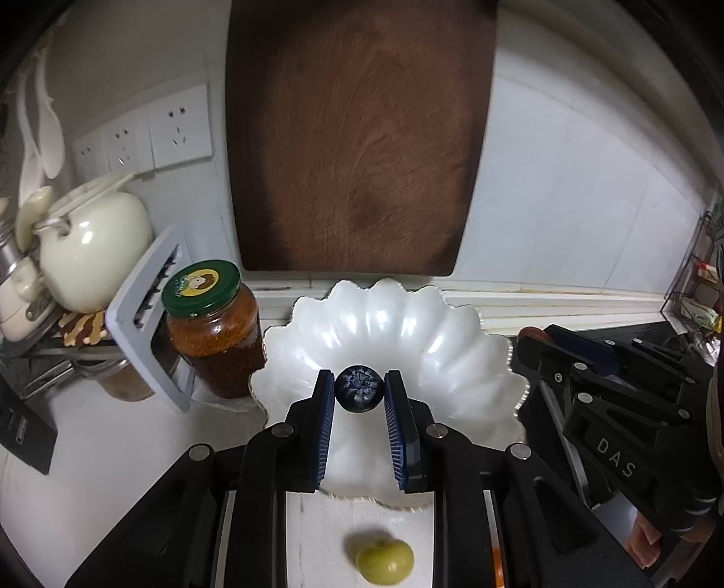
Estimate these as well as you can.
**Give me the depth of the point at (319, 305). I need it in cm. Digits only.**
34.1

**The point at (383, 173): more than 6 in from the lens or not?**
Yes

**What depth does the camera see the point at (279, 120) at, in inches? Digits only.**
8.5

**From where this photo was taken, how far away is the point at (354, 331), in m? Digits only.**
0.361

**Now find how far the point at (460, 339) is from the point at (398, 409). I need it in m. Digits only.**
0.283

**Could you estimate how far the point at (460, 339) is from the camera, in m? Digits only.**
0.345

